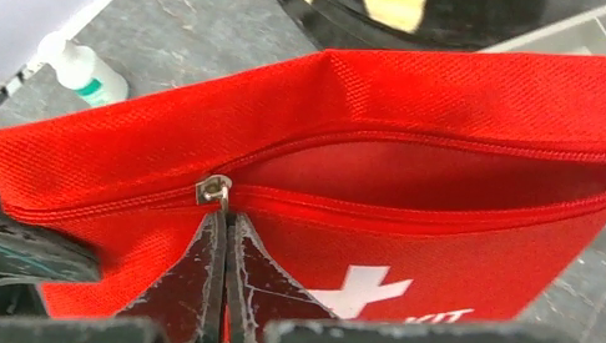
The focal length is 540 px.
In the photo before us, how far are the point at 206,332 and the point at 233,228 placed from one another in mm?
57

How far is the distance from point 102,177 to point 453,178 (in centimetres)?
9.3

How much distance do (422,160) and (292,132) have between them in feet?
0.119

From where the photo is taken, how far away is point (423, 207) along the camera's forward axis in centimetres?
15.9

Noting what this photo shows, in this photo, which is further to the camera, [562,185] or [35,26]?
[35,26]

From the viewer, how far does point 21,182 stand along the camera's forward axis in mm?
120

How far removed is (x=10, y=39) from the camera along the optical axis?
658 mm

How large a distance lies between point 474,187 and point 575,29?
0.306 m

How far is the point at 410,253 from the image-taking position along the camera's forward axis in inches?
6.47

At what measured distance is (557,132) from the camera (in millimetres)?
151

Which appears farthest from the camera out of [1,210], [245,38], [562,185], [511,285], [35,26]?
[35,26]

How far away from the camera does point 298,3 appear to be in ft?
1.699

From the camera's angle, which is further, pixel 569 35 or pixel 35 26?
pixel 35 26

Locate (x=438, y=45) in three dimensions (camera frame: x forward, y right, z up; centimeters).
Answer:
(43.9, 10.5, 10.0)

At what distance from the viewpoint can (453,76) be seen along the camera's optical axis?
142mm

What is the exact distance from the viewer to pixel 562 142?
153 millimetres

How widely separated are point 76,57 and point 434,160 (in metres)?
0.436

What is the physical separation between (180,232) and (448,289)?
9.4 centimetres

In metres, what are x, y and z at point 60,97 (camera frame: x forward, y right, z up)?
(0.588, -0.279, 0.085)

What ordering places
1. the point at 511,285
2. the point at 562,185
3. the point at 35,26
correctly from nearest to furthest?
the point at 562,185
the point at 511,285
the point at 35,26

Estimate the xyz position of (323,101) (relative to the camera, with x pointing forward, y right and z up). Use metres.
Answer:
(0.140, 0.005, 0.018)

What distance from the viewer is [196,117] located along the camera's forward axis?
0.128 meters
